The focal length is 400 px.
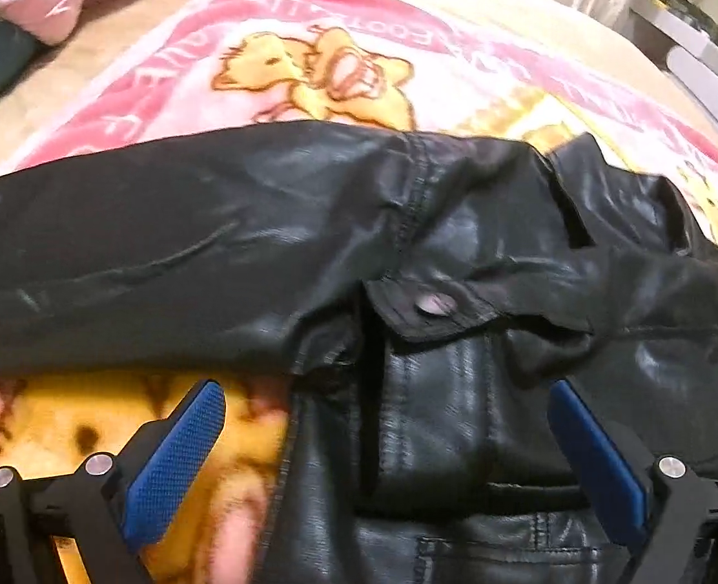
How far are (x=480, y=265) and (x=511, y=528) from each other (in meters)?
0.138

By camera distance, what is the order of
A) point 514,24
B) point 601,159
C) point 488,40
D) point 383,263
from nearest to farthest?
point 383,263 → point 601,159 → point 488,40 → point 514,24

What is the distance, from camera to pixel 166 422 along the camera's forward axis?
8.9cm

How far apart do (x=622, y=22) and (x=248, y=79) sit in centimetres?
291.8

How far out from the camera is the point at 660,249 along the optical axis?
0.260 meters

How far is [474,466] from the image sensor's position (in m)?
0.137

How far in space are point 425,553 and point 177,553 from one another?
9.6 cm

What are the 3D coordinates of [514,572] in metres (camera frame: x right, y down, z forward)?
(0.060, 0.115, 0.123)

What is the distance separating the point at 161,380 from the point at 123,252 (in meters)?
0.063

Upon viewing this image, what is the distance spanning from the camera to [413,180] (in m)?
0.215

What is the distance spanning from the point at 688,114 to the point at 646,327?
0.953 metres

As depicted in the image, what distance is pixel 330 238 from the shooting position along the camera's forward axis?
0.617ft

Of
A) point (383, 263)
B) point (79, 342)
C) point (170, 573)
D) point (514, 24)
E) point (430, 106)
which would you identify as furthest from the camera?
point (514, 24)

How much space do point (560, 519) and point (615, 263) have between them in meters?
0.149

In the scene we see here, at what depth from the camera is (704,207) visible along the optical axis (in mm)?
362

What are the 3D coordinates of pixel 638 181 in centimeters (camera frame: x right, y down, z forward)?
(28.6, -11.1, 32.3)

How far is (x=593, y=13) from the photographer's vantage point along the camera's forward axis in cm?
176.5

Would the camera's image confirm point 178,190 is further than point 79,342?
Yes

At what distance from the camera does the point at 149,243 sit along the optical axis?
17.2 centimetres

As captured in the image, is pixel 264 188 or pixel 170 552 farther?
pixel 264 188

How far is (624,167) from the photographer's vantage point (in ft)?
1.174

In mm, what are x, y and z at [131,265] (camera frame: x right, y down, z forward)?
(-105, -11, 162)

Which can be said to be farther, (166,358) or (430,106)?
(430,106)
